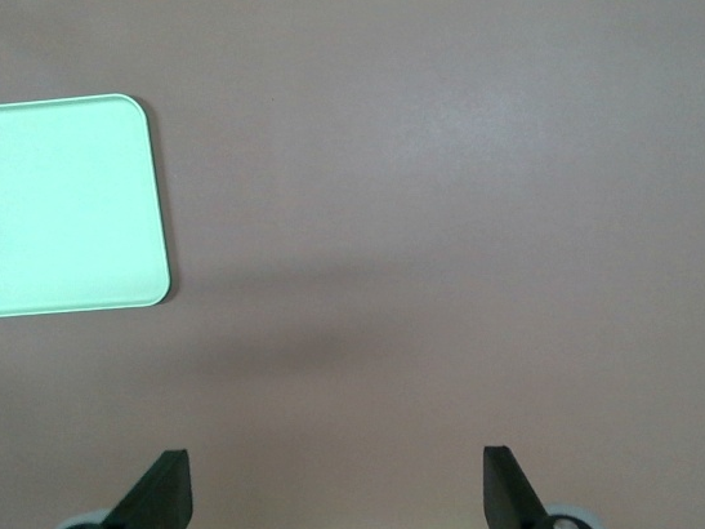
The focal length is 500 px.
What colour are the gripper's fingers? Black
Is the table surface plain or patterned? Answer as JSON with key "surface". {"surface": "plain"}
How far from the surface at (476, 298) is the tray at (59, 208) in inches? 21.4
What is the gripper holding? Nothing
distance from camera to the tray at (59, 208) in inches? 25.5
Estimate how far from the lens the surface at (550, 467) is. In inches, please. 25.8
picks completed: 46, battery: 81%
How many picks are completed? 46 picks have been completed.
